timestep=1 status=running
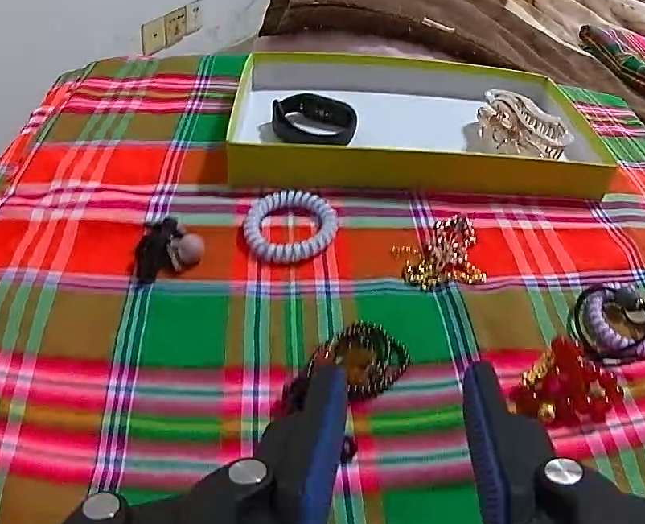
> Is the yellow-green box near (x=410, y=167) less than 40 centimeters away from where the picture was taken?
yep
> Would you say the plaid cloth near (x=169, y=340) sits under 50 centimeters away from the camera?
yep
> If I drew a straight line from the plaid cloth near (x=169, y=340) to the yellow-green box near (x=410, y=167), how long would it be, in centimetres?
about 17.9 centimeters
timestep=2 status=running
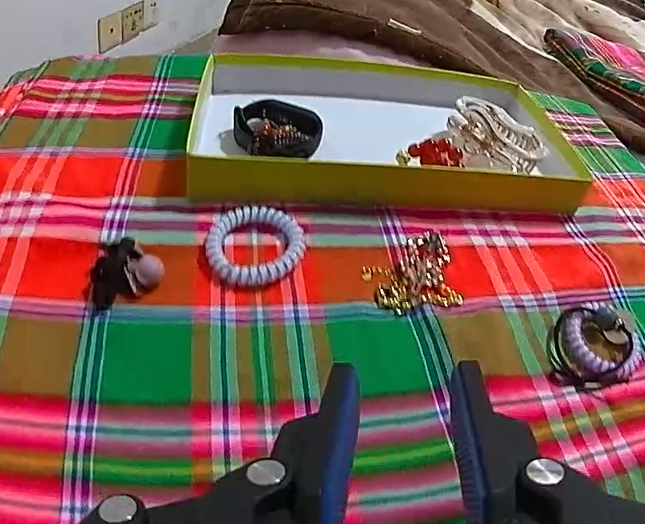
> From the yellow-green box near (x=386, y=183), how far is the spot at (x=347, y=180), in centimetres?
about 2.4 centimeters
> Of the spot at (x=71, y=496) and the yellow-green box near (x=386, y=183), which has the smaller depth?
the spot at (x=71, y=496)
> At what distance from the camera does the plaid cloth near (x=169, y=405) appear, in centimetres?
about 20.2 centimeters
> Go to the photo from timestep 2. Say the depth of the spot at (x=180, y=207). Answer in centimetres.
about 28.8 centimeters
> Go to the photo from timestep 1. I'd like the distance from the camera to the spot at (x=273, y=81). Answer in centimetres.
about 41.1 centimeters
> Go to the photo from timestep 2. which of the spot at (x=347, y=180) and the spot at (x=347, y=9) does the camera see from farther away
the spot at (x=347, y=9)
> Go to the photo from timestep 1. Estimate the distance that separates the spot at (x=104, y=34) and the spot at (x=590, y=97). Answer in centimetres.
about 100.1 centimeters
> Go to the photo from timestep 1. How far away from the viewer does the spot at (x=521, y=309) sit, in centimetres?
about 25.5 centimeters
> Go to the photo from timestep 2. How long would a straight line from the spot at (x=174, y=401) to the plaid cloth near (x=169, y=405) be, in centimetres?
about 0.3 centimeters
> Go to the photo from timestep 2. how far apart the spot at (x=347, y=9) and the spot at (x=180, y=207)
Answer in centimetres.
about 37.0 centimeters
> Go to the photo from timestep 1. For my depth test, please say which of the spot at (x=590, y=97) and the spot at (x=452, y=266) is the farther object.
the spot at (x=590, y=97)
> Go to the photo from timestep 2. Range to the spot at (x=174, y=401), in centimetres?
about 20.4 centimeters
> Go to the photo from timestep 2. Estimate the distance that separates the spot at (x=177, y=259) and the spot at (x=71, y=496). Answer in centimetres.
about 13.5 centimeters
